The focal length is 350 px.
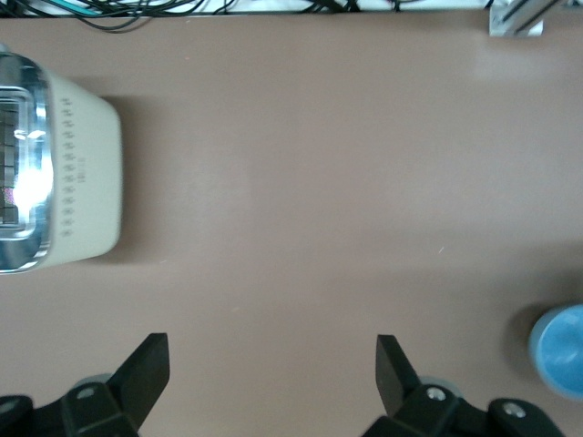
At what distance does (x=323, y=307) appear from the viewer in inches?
22.03

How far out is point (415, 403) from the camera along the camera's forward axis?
0.330 feet

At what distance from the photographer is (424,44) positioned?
547 mm

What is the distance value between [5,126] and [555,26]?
77.0 cm

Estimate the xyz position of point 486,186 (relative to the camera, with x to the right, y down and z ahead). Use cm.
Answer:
(30.2, -5.7, 55.0)

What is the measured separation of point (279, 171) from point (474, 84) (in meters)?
0.334

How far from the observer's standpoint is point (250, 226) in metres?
0.558

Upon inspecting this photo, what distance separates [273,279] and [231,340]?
11.9 cm

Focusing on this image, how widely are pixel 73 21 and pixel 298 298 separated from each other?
565mm

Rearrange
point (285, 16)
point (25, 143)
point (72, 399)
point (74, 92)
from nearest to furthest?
point (72, 399) → point (25, 143) → point (74, 92) → point (285, 16)

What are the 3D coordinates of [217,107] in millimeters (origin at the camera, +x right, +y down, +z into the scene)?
(-121, -180, 554)

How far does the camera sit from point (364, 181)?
553 millimetres

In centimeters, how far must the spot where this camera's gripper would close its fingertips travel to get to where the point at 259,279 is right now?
39.9

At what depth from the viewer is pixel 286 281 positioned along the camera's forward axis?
1.835 ft

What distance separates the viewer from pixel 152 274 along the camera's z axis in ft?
1.846

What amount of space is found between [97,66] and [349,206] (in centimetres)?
45.6

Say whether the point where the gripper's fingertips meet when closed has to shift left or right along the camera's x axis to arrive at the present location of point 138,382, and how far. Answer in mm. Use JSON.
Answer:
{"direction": "left", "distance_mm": 44}

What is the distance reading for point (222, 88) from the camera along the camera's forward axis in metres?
0.553

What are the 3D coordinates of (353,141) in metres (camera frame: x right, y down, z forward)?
(0.093, -0.127, 0.552)

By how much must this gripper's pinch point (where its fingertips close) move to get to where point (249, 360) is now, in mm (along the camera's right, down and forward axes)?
(-62, 160, 400)

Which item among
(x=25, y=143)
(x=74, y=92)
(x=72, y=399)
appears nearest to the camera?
(x=72, y=399)

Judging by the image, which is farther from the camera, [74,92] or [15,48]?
[15,48]

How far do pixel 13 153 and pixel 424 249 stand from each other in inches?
22.06

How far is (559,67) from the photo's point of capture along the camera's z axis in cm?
54.4

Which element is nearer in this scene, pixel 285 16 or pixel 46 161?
pixel 46 161

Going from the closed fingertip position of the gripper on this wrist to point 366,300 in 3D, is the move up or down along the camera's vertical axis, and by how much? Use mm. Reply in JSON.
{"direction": "down", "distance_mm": 62}
